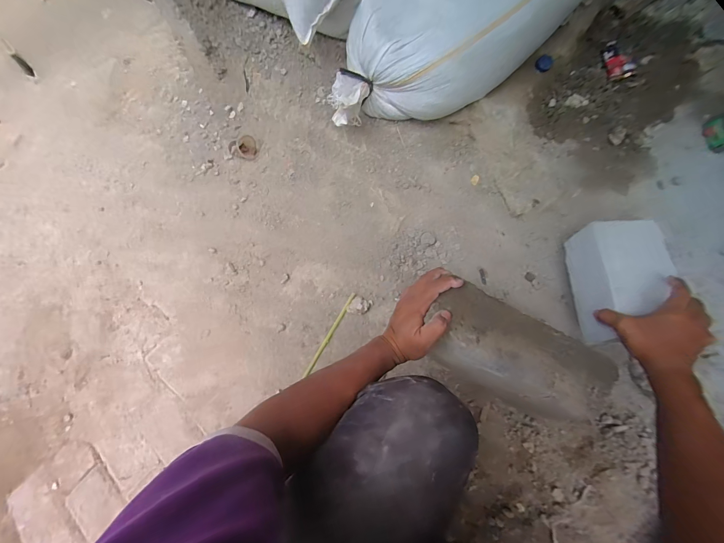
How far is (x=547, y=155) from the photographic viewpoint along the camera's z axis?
0.629 metres

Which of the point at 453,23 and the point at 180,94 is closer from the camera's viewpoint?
the point at 453,23

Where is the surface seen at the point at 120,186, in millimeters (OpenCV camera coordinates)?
(-738, -259, 933)

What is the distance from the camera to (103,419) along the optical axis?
2.478 feet

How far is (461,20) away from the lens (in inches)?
21.29

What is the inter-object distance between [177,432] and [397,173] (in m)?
0.799

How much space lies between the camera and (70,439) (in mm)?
747

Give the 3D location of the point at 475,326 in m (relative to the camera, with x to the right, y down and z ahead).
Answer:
(0.163, 0.078, 0.437)

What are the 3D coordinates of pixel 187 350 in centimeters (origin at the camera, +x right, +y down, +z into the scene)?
(-44.2, 20.0, 77.3)

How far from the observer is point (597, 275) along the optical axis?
0.496 meters

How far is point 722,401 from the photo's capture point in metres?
0.462

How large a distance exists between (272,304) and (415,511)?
57.2 cm

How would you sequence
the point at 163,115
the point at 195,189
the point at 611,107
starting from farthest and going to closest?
the point at 163,115 → the point at 195,189 → the point at 611,107

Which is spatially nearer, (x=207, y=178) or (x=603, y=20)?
(x=603, y=20)

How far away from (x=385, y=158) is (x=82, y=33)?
1387 mm

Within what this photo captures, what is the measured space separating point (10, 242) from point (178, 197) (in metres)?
0.568

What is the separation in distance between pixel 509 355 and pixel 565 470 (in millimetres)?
329

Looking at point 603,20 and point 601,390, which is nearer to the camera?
point 601,390

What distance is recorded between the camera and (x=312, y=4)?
0.586 m

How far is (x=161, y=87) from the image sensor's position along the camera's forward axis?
41.77 inches

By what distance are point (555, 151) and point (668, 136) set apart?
243 millimetres

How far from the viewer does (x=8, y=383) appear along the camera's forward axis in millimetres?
782

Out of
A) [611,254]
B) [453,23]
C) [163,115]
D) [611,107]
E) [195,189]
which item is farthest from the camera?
[163,115]
